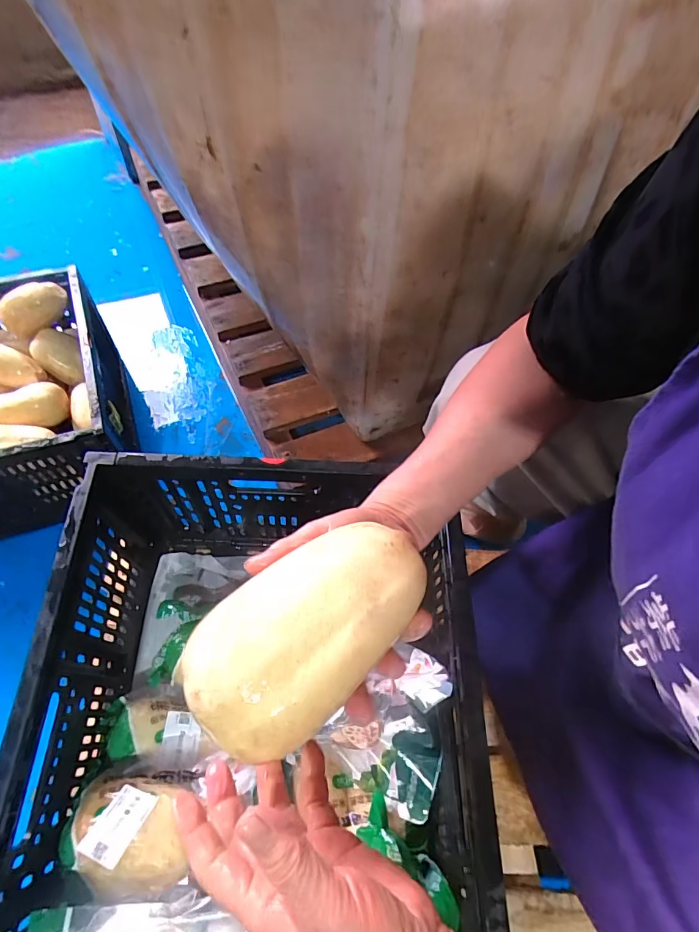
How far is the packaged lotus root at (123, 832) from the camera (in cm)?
40.3
